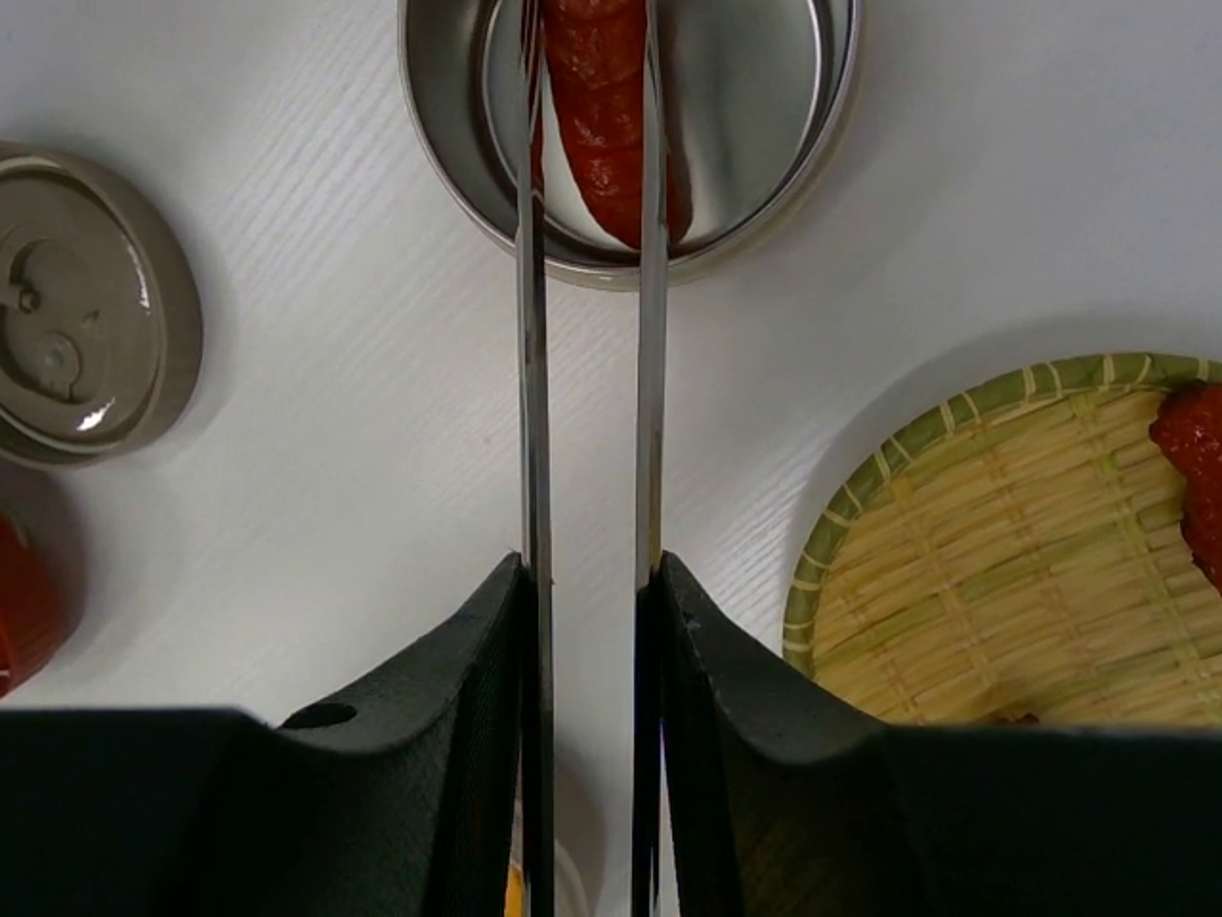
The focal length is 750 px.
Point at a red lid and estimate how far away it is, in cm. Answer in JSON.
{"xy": [31, 612], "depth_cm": 28.9}
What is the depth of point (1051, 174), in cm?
20.6
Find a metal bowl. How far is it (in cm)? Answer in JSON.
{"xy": [757, 77], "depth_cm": 21.0}
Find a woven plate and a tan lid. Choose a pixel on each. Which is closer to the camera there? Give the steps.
Woven plate: at (999, 568), depth ≈ 22.9 cm
Tan lid: at (100, 300), depth ≈ 26.9 cm
Compare the depths: 22.9 < 26.9
Answer: woven plate
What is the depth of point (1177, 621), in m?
0.224
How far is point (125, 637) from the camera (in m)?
0.317
